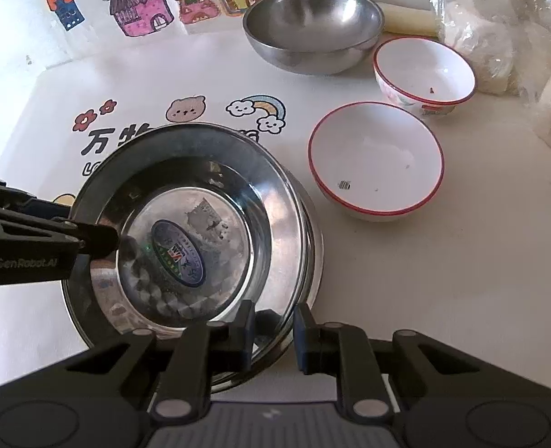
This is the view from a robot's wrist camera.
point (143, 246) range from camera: 186 millimetres
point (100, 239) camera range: 166 millimetres
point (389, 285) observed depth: 203 millimetres
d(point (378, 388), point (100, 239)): 159 millimetres
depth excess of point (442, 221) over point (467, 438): 175 millimetres
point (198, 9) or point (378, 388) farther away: point (198, 9)
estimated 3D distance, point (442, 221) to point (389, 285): 63 millimetres
